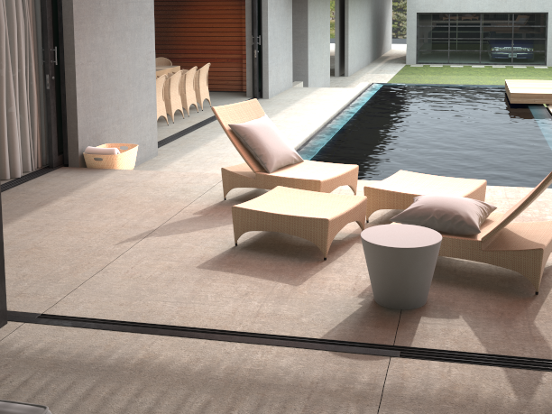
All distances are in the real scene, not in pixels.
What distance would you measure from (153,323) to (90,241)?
5.48ft

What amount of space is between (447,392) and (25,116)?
5731 millimetres

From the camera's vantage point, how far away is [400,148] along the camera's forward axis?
1107cm

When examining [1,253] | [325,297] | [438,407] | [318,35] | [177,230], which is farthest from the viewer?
[318,35]

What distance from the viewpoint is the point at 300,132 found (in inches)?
487

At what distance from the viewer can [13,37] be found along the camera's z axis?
25.5 feet

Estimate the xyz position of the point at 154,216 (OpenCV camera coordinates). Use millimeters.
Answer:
(-1002, 67, 6671)

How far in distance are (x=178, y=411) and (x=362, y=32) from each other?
27.7m

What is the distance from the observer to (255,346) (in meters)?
4.20

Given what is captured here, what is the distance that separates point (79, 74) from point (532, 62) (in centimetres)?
2637

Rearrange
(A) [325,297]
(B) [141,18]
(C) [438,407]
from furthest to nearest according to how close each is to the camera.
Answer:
(B) [141,18] → (A) [325,297] → (C) [438,407]

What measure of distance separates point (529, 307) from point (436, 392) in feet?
4.16

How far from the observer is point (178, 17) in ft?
68.9

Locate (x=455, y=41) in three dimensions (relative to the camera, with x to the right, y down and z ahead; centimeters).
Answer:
(732, -668, 3174)

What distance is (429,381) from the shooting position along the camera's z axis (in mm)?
3823

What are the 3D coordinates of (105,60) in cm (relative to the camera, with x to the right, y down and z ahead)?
(-194, -165, 892)

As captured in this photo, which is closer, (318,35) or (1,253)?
(1,253)

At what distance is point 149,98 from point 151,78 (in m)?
0.26

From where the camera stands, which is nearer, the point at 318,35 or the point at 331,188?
the point at 331,188

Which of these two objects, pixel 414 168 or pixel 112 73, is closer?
pixel 112 73

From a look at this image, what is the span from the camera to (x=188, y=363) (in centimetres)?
402

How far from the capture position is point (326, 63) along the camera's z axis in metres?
22.8

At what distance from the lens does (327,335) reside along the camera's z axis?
14.4 feet
